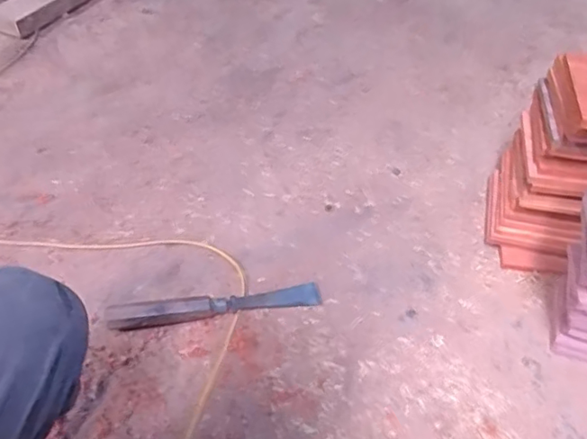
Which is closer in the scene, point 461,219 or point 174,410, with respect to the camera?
point 174,410

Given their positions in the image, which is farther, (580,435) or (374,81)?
(374,81)

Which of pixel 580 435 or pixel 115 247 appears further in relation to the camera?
pixel 115 247

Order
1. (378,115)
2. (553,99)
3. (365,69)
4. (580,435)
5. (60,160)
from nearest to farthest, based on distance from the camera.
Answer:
(580,435), (553,99), (60,160), (378,115), (365,69)

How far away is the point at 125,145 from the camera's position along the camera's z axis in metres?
1.009

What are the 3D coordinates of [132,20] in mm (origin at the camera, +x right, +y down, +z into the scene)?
(-394, -489, 1342)

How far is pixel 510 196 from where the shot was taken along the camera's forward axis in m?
0.814

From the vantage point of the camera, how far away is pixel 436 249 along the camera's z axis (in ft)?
2.827

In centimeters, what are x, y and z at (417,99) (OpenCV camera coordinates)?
(25.4, -24.7, 112.5)

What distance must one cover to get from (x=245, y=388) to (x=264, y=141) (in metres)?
0.503

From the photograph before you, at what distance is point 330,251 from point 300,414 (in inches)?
10.30

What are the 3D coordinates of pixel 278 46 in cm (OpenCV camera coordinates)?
(-3.4, -39.4, 124.6)

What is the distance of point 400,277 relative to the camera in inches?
31.86

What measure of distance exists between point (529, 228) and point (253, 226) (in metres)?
0.420

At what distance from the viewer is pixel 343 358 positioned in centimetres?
71.3

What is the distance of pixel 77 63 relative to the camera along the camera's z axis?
3.951 feet

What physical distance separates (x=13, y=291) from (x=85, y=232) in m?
0.444

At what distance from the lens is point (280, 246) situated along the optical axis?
2.782ft

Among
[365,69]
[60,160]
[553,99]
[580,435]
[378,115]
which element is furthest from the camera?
[365,69]

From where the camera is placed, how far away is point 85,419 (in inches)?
25.97

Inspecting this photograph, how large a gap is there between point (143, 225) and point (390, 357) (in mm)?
437

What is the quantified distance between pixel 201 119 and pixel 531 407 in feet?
2.477

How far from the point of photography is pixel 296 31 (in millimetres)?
1294
